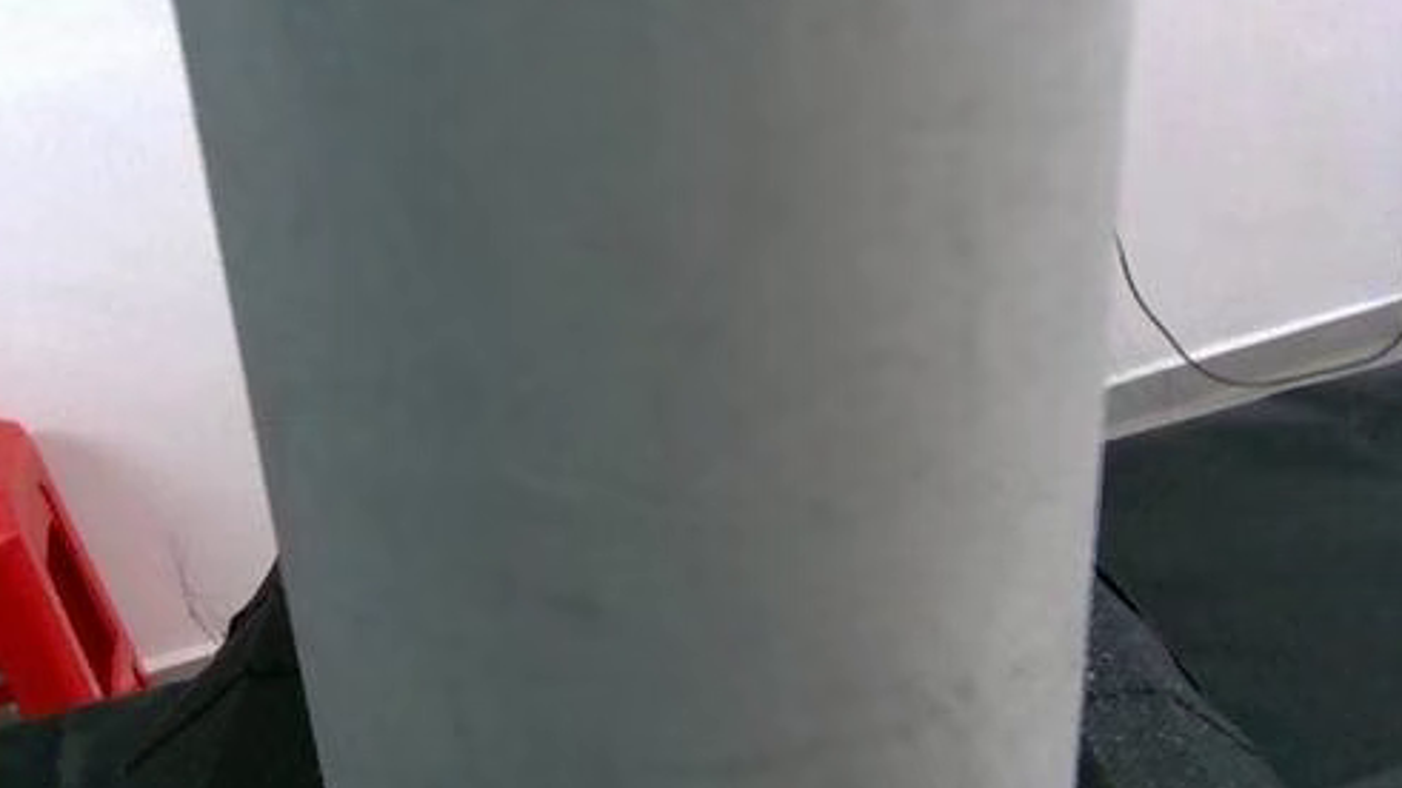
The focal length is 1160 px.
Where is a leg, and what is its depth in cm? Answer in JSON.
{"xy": [692, 423], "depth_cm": 4.7}
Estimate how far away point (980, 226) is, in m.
0.05
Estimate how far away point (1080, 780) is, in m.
0.06
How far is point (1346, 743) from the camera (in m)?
0.25
